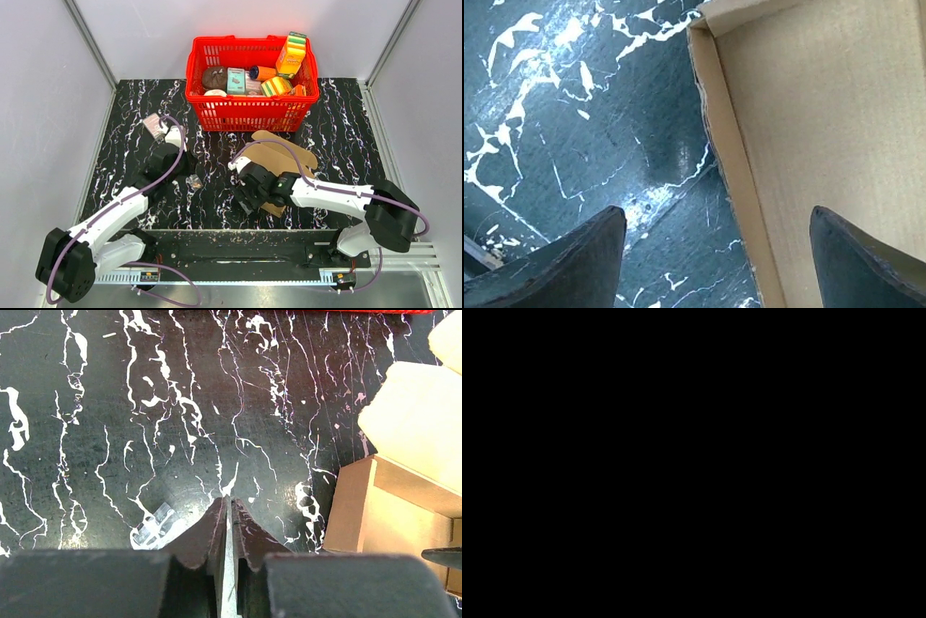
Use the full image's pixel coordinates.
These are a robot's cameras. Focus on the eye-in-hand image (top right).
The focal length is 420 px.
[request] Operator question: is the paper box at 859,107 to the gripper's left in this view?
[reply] nope
